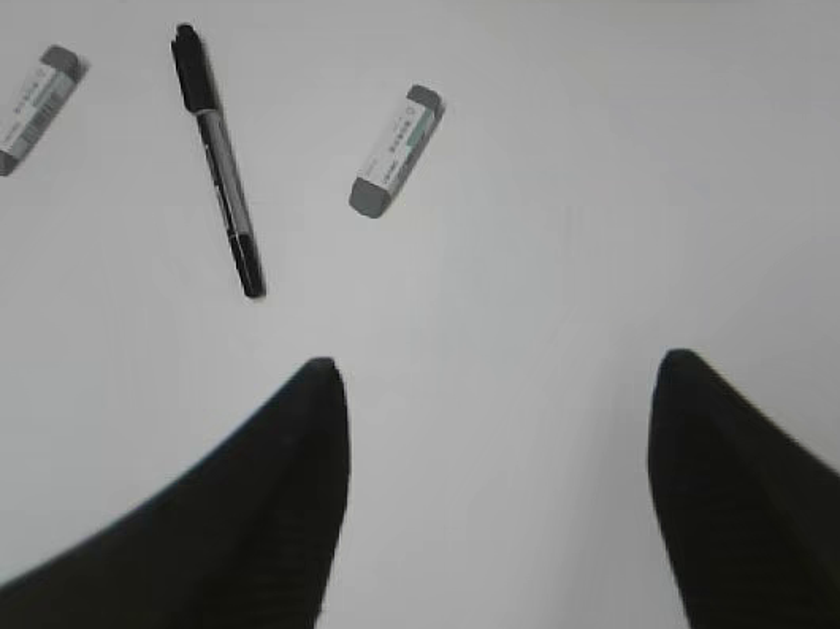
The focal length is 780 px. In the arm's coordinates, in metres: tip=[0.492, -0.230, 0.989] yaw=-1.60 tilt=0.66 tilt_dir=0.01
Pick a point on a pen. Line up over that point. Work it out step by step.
Pen: at (202, 103)
Where the gripper would land: (509, 429)
Gap right in the image ≈ -0.138 m
Gap up in the image ≈ 0.147 m
Image right, in the arm's axes = (cos(yaw), sin(yaw)) = (cos(-1.60), sin(-1.60)) = (-0.029, -1.000)
Image up, in the arm's axes = (-sin(yaw), cos(yaw)) = (1.000, -0.029)
Move = gap right × image right + gap up × image up = -0.138 × (-0.029, -1.000) + 0.147 × (1.000, -0.029) = (0.151, 0.134) m
New position = tip + move = (0.492, -0.230) + (0.151, 0.134) = (0.643, -0.096) m
Length of the move = √(0.151² + 0.134²) = 0.202 m
Lined up to begin with (within 0.02 m)? 0.202 ≥ 0.02, so no
